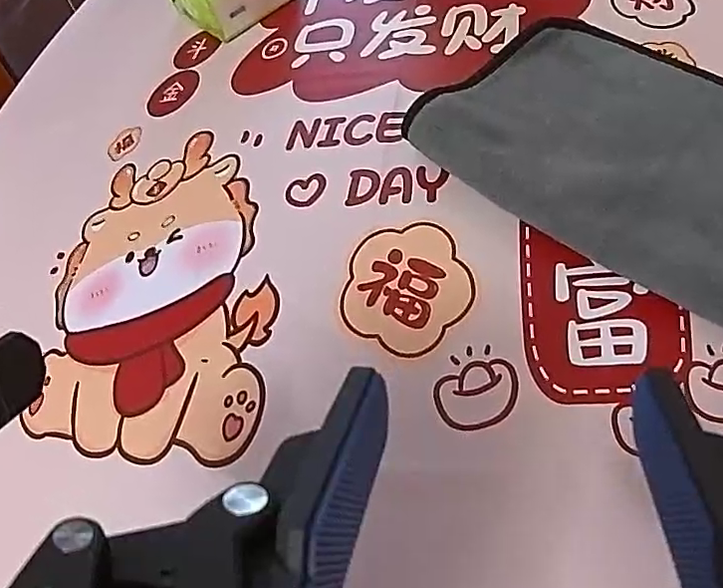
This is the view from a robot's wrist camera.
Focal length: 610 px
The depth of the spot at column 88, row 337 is forty-two centimetres.
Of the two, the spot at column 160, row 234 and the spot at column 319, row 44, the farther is the spot at column 319, row 44.
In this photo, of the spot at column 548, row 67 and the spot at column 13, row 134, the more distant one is the spot at column 13, row 134.
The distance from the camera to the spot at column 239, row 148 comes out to forty-eight centimetres.
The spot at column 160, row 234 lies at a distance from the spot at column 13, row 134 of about thirty-four centimetres.
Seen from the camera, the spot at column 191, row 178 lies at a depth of forty-seven centimetres.
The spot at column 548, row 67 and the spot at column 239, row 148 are twenty-five centimetres apart.
